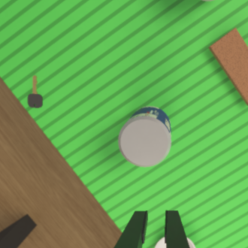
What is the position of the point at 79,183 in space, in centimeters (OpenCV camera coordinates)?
(-23.5, 32.5, 146.5)

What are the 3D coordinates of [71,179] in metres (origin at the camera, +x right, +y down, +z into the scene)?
(-0.274, 0.304, 1.468)

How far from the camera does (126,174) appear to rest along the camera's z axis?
1.600 feet

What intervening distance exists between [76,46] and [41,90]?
100 millimetres

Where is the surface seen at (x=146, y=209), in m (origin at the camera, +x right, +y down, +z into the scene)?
(0.045, 0.164, 0.495)

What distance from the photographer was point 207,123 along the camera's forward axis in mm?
442

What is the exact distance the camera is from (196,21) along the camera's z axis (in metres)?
0.411

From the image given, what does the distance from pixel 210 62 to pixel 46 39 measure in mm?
282

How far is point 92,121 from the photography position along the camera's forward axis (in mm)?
478

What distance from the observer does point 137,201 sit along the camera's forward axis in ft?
1.625

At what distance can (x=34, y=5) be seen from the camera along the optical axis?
454mm

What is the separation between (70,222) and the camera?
1.524 metres

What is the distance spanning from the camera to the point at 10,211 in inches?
61.73

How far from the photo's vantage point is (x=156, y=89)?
446mm
